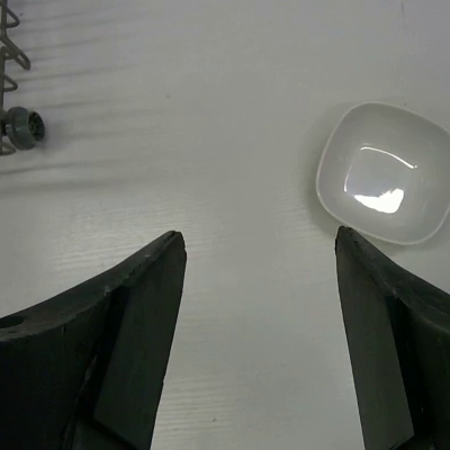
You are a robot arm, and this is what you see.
Can I get the width of the small wheel, in mm? Roughly is fine. Answer: 32
Let me know the depth of the small wheel. Give it in mm. Roughly is fine. Answer: 351
Straight-line distance, the small wheel seen at (x=24, y=126) to the white bowl seen at (x=389, y=168), in mm? Roughly is fine. Answer: 301
Give me the range from the camera to the white bowl. Give it in mm. Roughly is fine. Answer: 380
